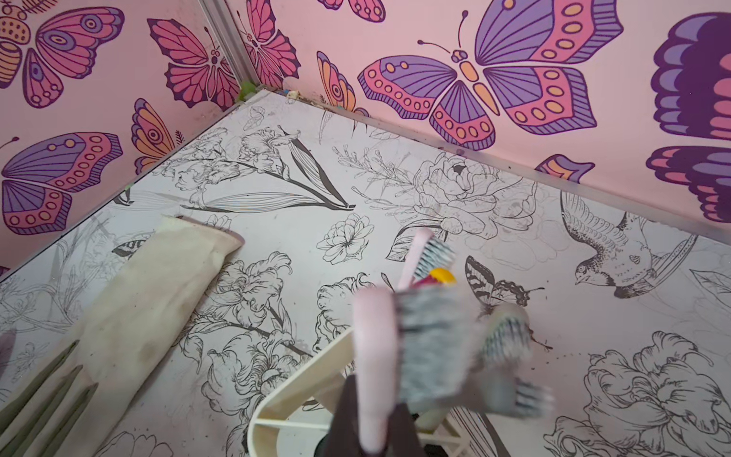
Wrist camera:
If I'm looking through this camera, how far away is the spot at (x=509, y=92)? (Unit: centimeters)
34.1 centimeters
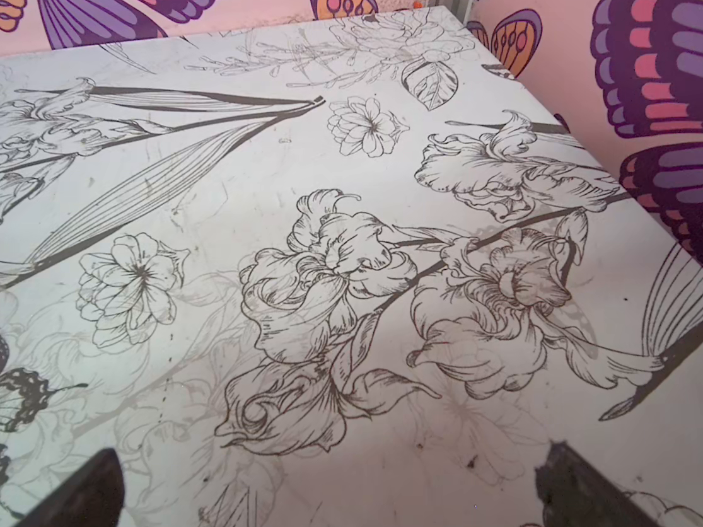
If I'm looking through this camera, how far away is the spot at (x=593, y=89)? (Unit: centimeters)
32.6 centimeters
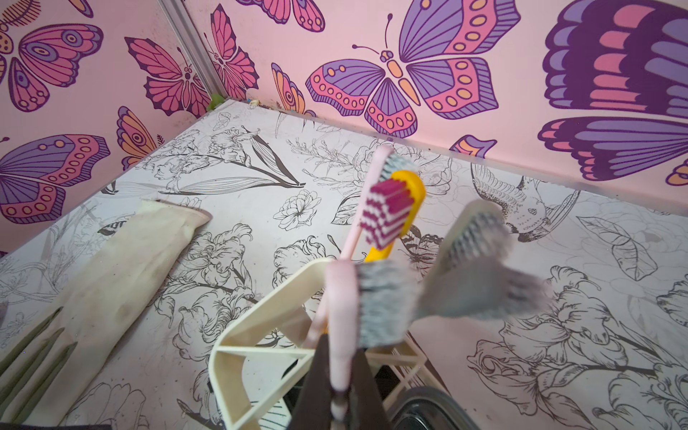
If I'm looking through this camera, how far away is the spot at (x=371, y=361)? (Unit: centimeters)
10.7 centimeters
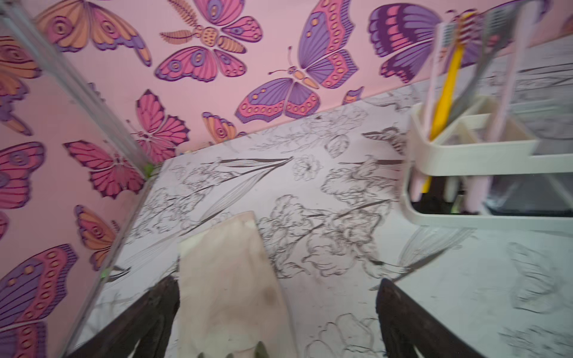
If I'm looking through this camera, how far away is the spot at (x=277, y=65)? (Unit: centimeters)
45.1 centimeters
